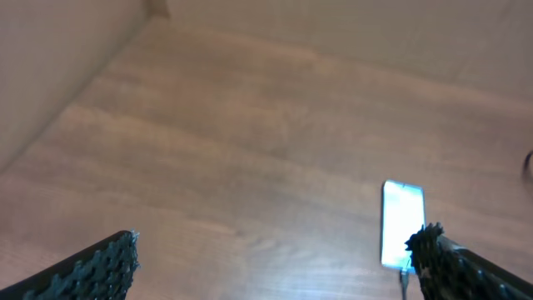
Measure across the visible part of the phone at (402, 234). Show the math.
Actual size ≈ 16.0 cm
Edge pixels: (401, 268), (404, 183)
Size in pixels = √((404 - 401)² + (268 - 183)²) = 85 px
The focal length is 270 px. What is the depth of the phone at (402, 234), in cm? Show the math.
Distance = focal length · actual size / size in pixels = 270 · 16.0 / 85 = 50.8 cm
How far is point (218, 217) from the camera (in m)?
0.479
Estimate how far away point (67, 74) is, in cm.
59.1
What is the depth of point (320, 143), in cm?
57.9
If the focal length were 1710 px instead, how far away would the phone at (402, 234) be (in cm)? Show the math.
Distance = focal length · actual size / size in pixels = 1710 · 16.0 / 85 = 321.9 cm
